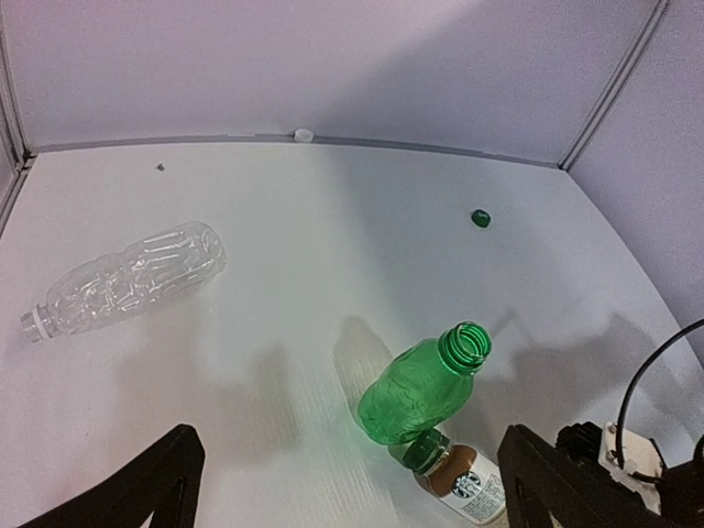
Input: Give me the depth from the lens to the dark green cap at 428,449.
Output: 27.2 centimeters
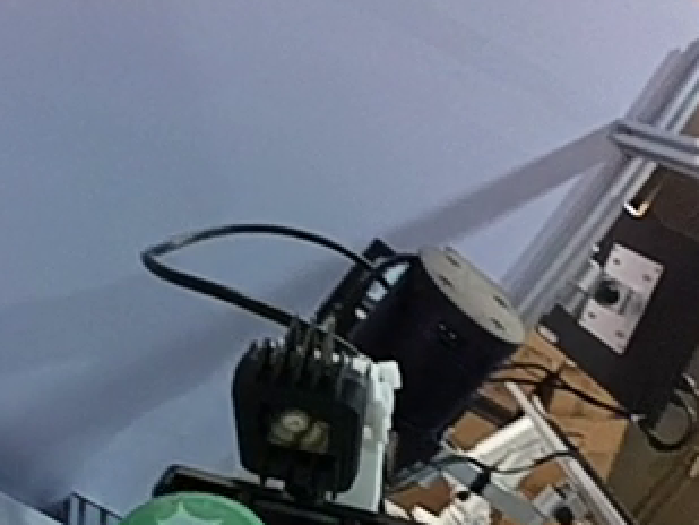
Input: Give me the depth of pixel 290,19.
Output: 73.6 centimeters
